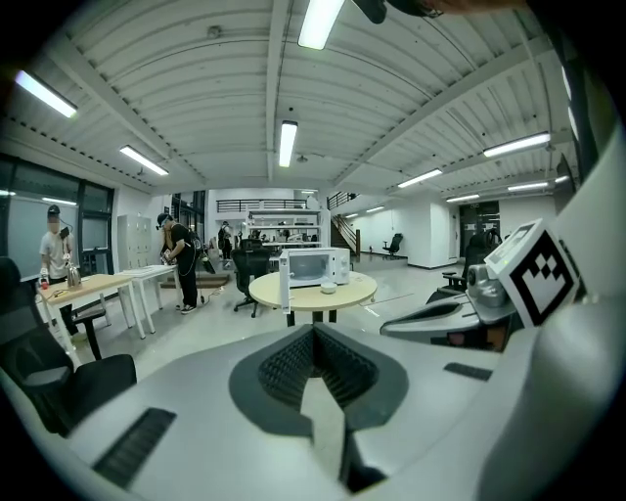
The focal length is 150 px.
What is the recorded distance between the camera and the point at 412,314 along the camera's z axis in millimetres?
136

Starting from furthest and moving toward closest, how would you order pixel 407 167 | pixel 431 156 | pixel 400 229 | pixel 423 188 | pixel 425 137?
pixel 400 229 > pixel 423 188 > pixel 407 167 > pixel 431 156 > pixel 425 137

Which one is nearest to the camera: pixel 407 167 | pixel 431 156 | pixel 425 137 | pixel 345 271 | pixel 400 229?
pixel 345 271

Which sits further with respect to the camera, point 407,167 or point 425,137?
point 407,167

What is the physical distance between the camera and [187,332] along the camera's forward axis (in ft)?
4.630

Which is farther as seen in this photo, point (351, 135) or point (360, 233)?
point (360, 233)

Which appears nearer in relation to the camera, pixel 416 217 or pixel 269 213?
pixel 269 213

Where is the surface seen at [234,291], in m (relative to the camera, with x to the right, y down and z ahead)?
(-1.698, 0.917, 3.004)

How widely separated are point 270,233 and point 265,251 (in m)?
2.460

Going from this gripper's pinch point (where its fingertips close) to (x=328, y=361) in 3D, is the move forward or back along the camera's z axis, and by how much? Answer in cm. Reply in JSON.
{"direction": "back", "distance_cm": 2.7}

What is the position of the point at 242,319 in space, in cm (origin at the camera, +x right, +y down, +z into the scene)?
(-98.7, 99.9, 189.7)

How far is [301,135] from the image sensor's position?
2.254m

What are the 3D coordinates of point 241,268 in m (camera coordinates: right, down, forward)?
(-0.955, 0.259, 1.905)

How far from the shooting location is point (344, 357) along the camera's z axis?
0.230 feet

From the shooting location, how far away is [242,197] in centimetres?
465.1

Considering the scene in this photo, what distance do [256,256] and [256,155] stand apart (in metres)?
2.330

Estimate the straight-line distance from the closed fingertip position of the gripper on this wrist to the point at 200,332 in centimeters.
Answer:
219.1

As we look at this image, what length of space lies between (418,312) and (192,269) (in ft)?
8.763

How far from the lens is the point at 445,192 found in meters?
4.343

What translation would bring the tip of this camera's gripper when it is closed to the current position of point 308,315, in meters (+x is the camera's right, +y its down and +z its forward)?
(-0.047, 0.909, 1.948)

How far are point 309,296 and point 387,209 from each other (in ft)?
19.755

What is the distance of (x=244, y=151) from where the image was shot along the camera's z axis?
8.236 ft

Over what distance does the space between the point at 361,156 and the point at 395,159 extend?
34.66 inches

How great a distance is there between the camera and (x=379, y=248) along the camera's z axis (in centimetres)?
563.6

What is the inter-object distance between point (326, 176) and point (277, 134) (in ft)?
7.300

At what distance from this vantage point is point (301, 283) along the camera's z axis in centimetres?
100.1

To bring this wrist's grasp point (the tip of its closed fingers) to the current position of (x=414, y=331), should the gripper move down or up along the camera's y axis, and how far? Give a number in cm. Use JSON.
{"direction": "down", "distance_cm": 2.2}
